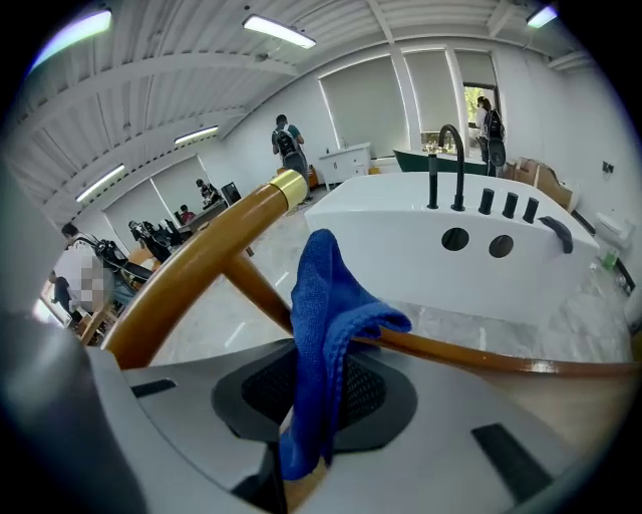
I want to know how far point (396, 205) is from the camera. Use m. Round it.
Answer: 0.6 m from the camera.
In the actual world, point (326, 167) is how far from point (214, 140) (m)? Round it.
Answer: Straight line: 4.1 m.
So how far is point (279, 164) from point (428, 182) (m)? Round it.
Answer: About 4.2 m, straight-line.
What is the depth value of point (279, 164) (m)? Round it.
Answer: Maybe 3.7 m.
